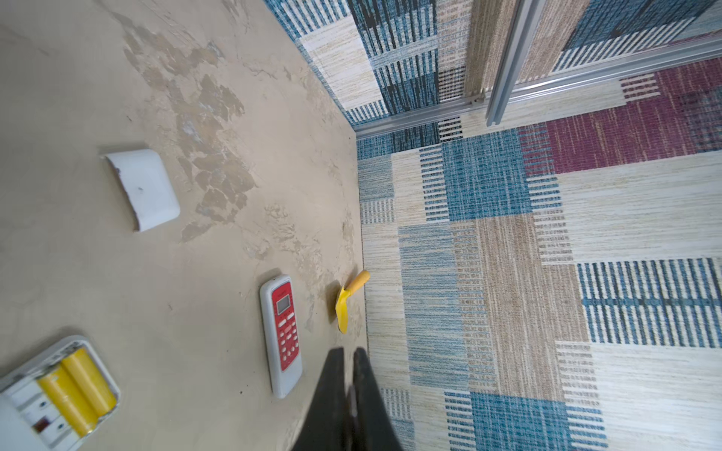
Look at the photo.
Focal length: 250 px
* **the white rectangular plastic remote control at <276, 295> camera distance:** 31 cm.
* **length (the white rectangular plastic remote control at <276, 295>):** 14 cm.
